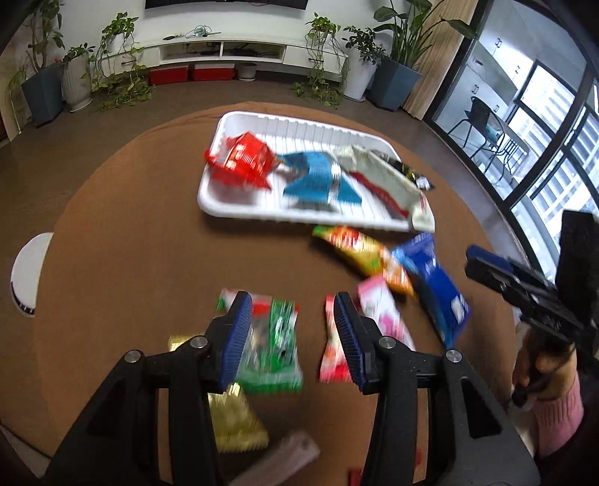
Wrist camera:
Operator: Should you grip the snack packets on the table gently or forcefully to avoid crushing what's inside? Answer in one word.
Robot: Gently
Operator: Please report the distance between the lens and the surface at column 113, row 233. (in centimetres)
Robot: 18.2 cm.
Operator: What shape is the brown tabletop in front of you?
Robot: Round, with a curved edge
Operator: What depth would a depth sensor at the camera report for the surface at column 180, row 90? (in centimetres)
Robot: 133.2 cm.
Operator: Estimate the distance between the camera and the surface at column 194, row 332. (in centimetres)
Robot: 15.5 cm.
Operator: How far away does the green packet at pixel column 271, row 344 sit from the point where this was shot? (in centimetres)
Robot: 15.9 cm.
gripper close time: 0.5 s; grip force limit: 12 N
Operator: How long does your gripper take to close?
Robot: My gripper takes 0.5 s to close.
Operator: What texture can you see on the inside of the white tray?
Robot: The inside of the white tray has raised ridges running across it.
